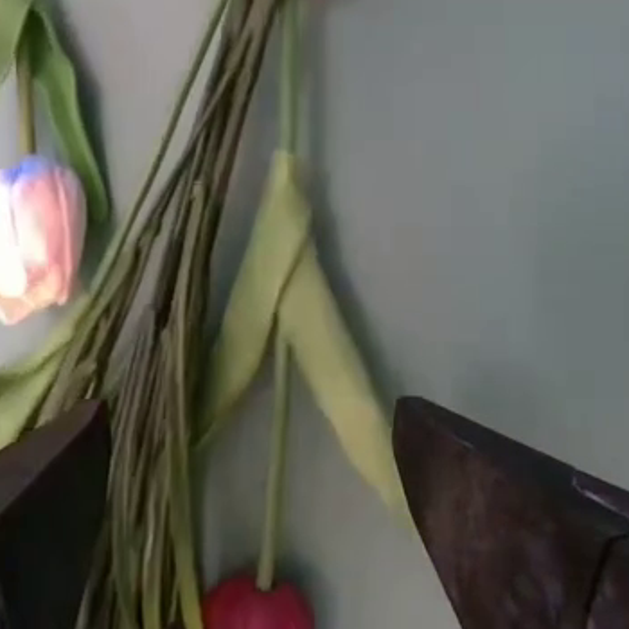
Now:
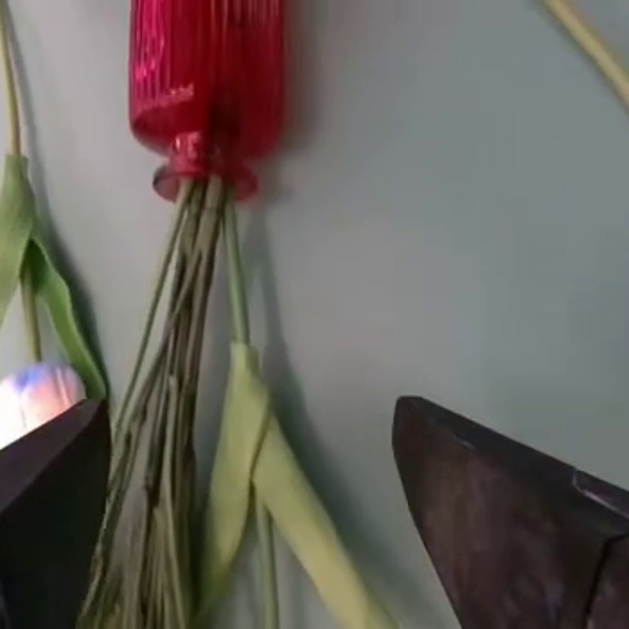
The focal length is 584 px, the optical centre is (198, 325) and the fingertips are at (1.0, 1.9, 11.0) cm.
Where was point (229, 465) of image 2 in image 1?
[252, 290]
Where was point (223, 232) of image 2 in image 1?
[280, 16]
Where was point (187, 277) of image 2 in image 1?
[230, 64]
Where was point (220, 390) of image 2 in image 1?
[251, 206]
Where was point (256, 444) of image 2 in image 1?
[286, 272]
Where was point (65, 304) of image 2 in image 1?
[67, 89]
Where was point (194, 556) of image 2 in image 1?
[200, 383]
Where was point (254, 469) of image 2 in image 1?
[281, 300]
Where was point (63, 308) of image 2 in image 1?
[65, 94]
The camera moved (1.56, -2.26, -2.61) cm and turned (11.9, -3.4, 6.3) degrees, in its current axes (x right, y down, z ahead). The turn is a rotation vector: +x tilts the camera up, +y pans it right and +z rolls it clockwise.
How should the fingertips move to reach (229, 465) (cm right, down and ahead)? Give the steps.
Same point in image 1: (252, 290)
Lens distortion: small
With the camera's turn undone = (252, 290) rotated by (-11.9, 3.4, -6.3) degrees = (290, 404)
Parallax in x = 290 - 229 = 61 px
Pixels from centre = 290 - 198 = 92 px
Depth = (focal length × move right - pixels from centre × move ahead) / parallax = (584 × 1.56 - 92 × (-2.61)) / 61 = (911.04 - (-240.12)) / 61 = 1151.16 / 61 = 18.9 cm
Right of the camera = (x - centre x) × depth / focal length = (229 - 198) × 18.9 / 584 = 1.0 cm
Down from the camera = (y - centre y) × depth / focal length = (465 - 325) × 18.9 / 584 = 4.5 cm
From the fingertips = (right, down, depth) - fingertips = (1.0, 4.5, 18.9) - (1.0, 1.9, 11.0) = (0.0, 2.6, 7.9) cm
Is that point where the fingertips would close? no
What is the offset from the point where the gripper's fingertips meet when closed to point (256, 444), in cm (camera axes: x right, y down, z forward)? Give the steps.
Same point in image 1: (286, 272)
Lens distortion: small
With the camera's turn undone = (286, 272) rotated by (-11.9, 3.4, -6.3) degrees = (322, 382)
Parallax in x = 322 - 256 = 66 px
Pixels from centre = 322 - 198 = 124 px
Depth = (focal length × move right - pixels from centre × move ahead) / parallax = (584 × 1.56 - 124 × (-2.61)) / 66 = (911.04 - (-323.64)) / 66 = 1234.68 / 66 = 18.7 cm
Right of the camera = (x - centre x) × depth / focal length = (256 - 198) × 18.7 / 584 = 1.9 cm
Down from the camera = (y - centre y) × depth / focal length = (444 - 325) × 18.7 / 584 = 3.8 cm
From the fingertips = (right, down, depth) - fingertips = (1.9, 3.8, 18.7) - (1.0, 1.9, 11.0) = (0.9, 1.9, 7.7) cm
Is that point where the fingertips would close? no
